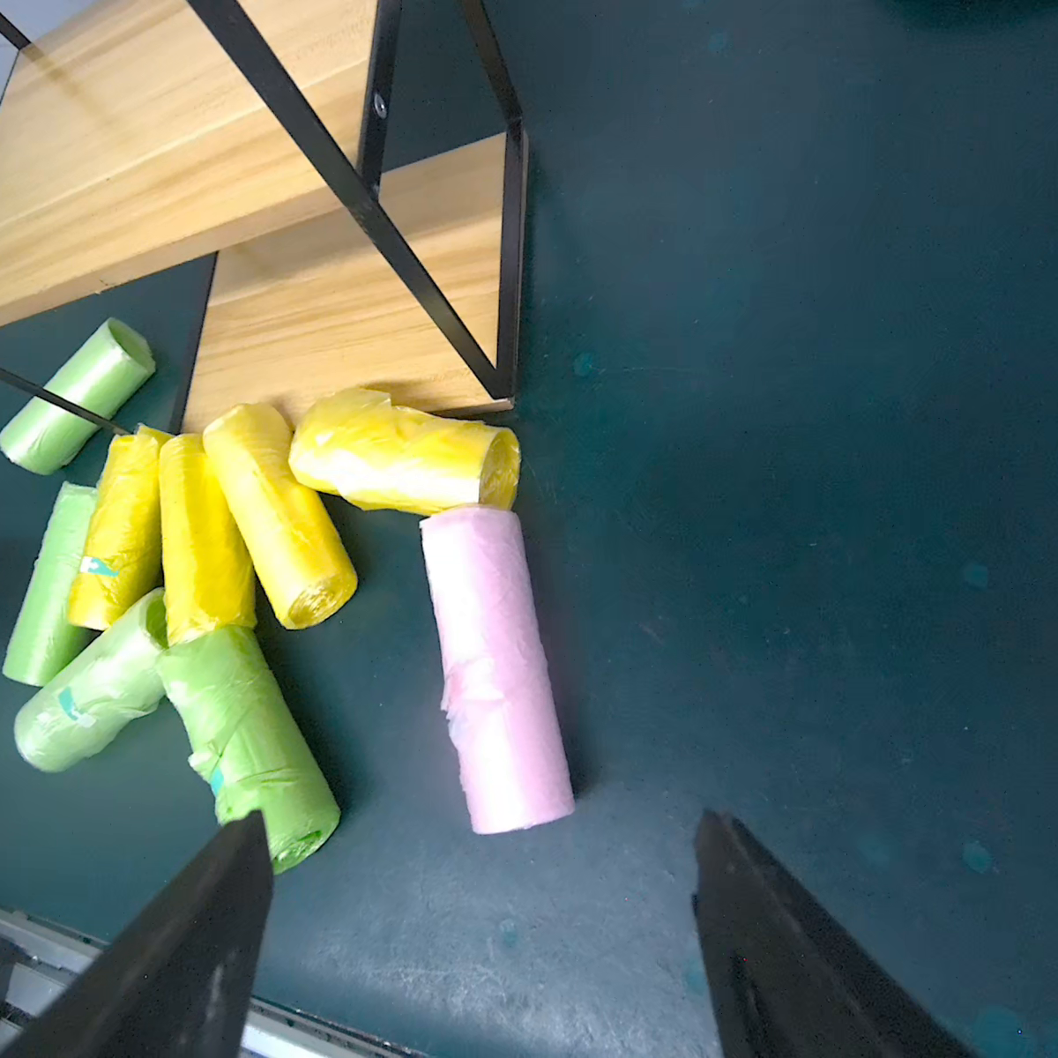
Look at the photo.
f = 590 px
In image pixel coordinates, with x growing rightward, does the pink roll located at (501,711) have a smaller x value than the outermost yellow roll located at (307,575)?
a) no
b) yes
a)
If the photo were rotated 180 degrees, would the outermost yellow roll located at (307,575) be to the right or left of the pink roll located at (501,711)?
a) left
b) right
b)
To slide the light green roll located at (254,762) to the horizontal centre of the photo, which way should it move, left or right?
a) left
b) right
b)
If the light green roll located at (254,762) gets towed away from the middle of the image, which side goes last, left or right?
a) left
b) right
b)
